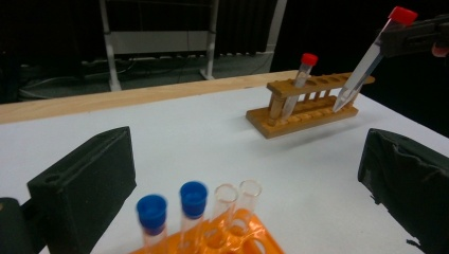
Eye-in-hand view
What is the real-world size of the blue cap at (194, 191) at its longest? A rough figure will do.
21 mm
Does the blue cap at (194, 191) stretch wider than 30 mm? Answer yes or no.
no
